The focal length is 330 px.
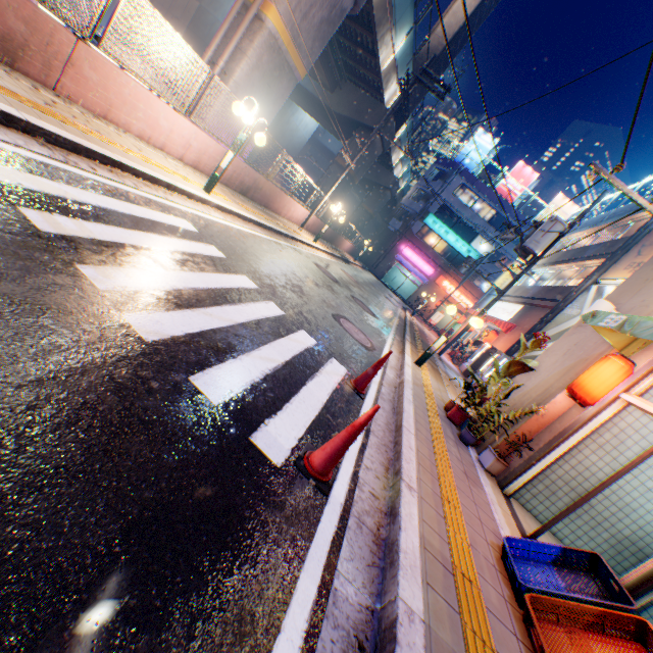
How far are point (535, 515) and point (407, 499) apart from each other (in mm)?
4145

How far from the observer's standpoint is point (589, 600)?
2914 mm

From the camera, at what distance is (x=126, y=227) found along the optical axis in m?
4.16

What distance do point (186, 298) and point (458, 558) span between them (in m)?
3.85

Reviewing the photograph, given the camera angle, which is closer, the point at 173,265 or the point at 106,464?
the point at 106,464

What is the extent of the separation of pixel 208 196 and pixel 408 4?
1611 centimetres

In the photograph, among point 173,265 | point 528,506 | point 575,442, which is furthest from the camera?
point 528,506

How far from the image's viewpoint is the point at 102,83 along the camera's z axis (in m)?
6.20

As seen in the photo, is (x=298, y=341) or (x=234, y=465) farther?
(x=298, y=341)

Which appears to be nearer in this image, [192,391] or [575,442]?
[192,391]

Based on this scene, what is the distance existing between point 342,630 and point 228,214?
8900mm

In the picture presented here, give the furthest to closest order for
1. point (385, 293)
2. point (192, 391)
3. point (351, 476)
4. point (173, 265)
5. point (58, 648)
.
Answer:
point (385, 293) → point (173, 265) → point (351, 476) → point (192, 391) → point (58, 648)

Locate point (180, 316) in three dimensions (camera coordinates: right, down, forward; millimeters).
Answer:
(-1524, -101, 3398)

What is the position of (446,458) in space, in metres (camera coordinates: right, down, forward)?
(1.82, 2.01, 4.97)

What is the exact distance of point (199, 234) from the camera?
5988mm

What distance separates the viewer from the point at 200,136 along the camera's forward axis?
29.0 ft

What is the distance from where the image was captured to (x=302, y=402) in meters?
3.75

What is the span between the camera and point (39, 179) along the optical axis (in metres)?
3.62

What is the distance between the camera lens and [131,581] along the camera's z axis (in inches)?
57.3

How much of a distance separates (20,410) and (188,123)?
8.85 meters

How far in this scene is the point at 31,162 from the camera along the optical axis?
3777 millimetres

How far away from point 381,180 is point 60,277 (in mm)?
36980

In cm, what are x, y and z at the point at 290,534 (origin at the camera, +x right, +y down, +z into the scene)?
(-25, 142, 223)
